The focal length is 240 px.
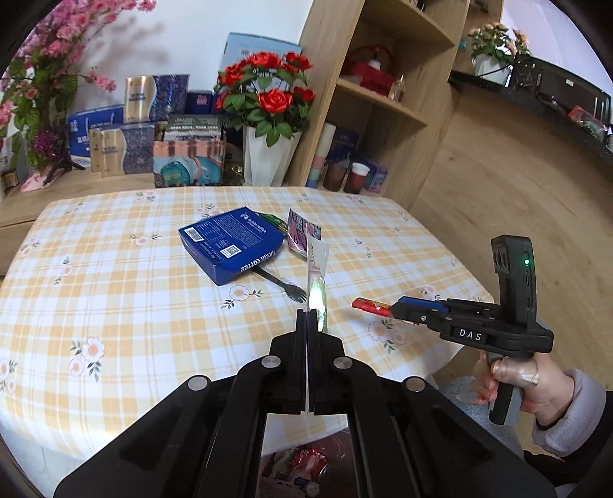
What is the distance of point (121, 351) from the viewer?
0.210m

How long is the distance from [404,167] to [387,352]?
0.751 metres

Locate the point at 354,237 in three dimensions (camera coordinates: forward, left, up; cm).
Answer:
(56.1, -12.0, 4.1)

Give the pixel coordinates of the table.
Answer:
[96,291]

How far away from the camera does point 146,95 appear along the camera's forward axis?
0.472m

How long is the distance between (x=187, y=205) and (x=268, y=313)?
0.329 m

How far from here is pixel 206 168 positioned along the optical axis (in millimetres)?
554

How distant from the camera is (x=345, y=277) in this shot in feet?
1.435

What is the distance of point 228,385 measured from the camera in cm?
7.1

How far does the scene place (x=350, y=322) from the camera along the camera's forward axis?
1.167ft

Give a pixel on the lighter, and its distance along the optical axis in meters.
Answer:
(371, 307), 0.259 meters

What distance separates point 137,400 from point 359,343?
12.23 inches

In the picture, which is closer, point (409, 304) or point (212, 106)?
point (409, 304)

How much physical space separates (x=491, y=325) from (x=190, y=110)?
0.899 meters

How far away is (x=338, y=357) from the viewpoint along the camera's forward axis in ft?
0.280

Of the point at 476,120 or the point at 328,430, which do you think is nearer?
the point at 328,430

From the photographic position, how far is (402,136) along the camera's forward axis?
796 mm

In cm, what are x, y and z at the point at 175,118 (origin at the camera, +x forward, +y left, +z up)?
(56.6, 40.4, 42.6)

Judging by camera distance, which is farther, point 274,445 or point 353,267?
point 353,267
